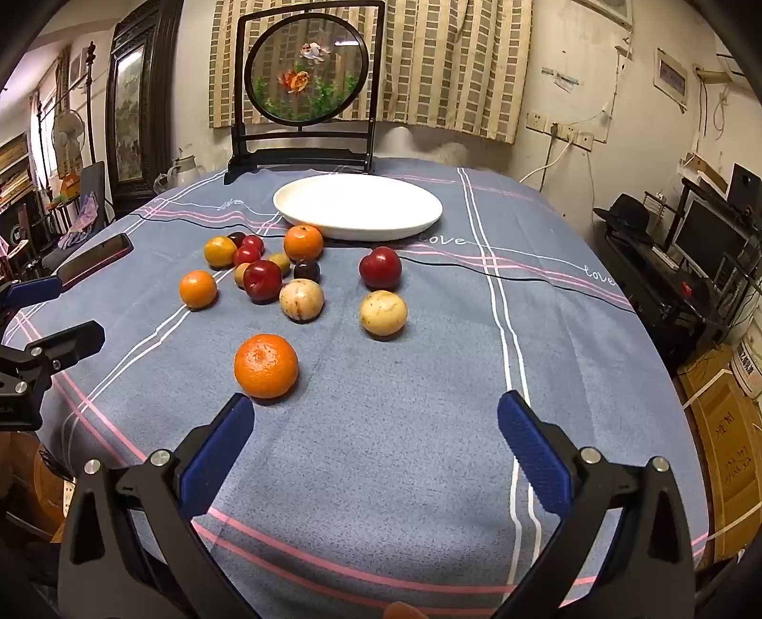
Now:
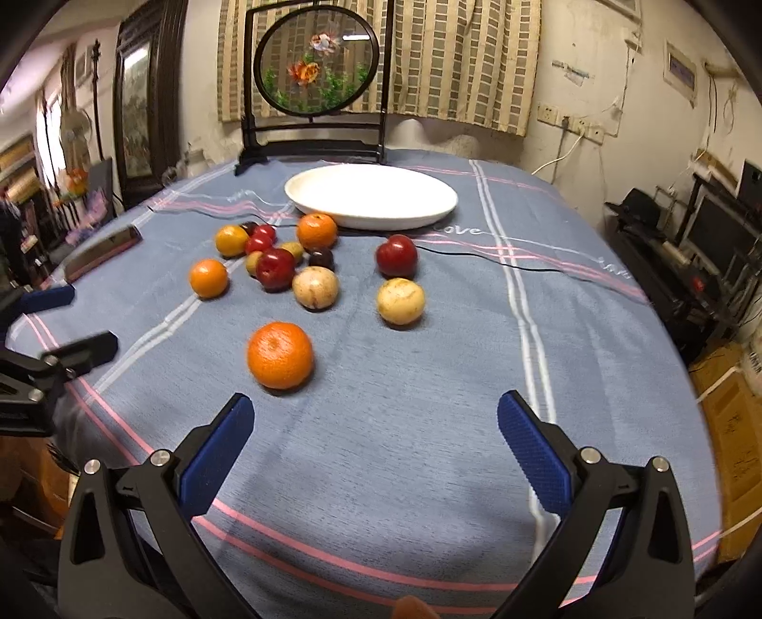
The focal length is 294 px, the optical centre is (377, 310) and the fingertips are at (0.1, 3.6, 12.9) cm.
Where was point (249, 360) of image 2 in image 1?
[237, 371]
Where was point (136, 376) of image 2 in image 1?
[129, 385]
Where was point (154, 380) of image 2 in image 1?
[146, 390]
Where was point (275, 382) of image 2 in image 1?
[261, 392]
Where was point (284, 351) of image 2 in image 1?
[270, 363]
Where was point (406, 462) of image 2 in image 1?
[387, 469]
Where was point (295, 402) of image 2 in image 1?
[281, 411]
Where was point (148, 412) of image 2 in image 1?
[142, 421]
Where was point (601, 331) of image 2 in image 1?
[584, 339]
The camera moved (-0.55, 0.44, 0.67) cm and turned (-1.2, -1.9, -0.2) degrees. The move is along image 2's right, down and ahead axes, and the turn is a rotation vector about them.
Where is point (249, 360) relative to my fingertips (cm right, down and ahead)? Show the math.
Match in image 1: (237, 371)
Lens distortion: too large to triangulate
Depth ≈ 17.2 cm
Right of the camera ≈ -8.1 cm
Down from the camera ≈ 3.1 cm
From the fingertips = (right, down, depth) − fingertips = (-8.1, 3.1, 17.2) − (0.1, 3.6, 12.9) = (-8.2, -0.5, 4.3) cm
Would closing now pinch that exact spot? no
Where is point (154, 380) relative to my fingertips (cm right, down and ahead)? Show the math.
Match in image 1: (146, 390)
Lens distortion: too large to triangulate
Depth ≈ 16.5 cm
Right of the camera ≈ -16.4 cm
Down from the camera ≈ 5.1 cm
From the fingertips = (right, down, depth) − fingertips = (-16.4, 5.1, 16.5) − (0.1, 3.6, 12.9) = (-16.5, 1.5, 3.6) cm
Would closing now pinch that exact spot? no
